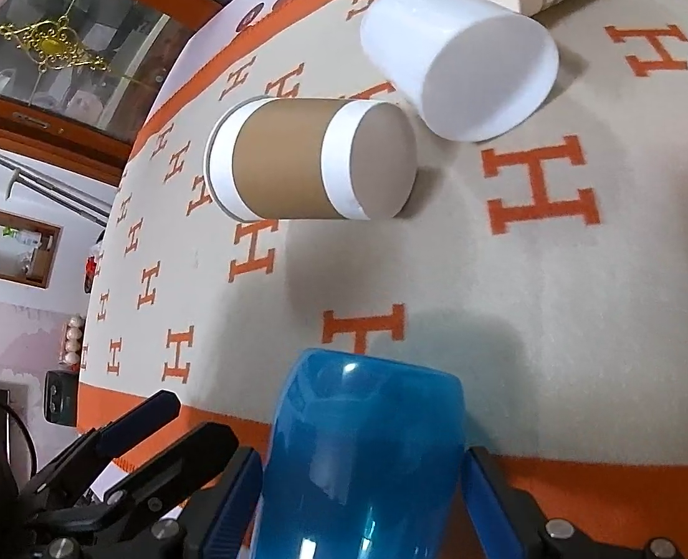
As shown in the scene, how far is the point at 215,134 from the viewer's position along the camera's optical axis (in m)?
0.176

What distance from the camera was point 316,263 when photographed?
0.665 ft

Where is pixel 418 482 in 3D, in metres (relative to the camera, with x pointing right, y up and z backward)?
(0.021, -0.056, -0.095)

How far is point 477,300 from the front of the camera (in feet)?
0.467

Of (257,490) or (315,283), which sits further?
(315,283)

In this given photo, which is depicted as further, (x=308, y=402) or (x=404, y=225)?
(x=404, y=225)

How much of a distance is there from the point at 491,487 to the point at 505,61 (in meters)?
0.154

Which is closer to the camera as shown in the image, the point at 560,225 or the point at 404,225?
the point at 560,225

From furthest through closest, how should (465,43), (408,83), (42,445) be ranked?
(42,445)
(408,83)
(465,43)

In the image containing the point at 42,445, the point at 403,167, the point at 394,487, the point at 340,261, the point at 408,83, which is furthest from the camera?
the point at 42,445

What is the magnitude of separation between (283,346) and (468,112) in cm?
14.8

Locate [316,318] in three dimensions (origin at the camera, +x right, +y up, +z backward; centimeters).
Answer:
(-1.4, -1.9, -19.2)

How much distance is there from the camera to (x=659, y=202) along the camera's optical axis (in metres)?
0.106

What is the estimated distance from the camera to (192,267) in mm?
294

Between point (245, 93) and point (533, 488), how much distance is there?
0.384m

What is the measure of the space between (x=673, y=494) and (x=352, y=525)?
0.108 m

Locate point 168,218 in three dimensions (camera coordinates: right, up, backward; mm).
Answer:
(-178, 69, -360)

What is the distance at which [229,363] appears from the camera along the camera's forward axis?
0.750ft

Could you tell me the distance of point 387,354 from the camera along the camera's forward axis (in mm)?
160

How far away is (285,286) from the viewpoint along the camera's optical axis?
0.214 meters

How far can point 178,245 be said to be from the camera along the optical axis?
0.323 metres

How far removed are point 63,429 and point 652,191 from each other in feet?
6.007
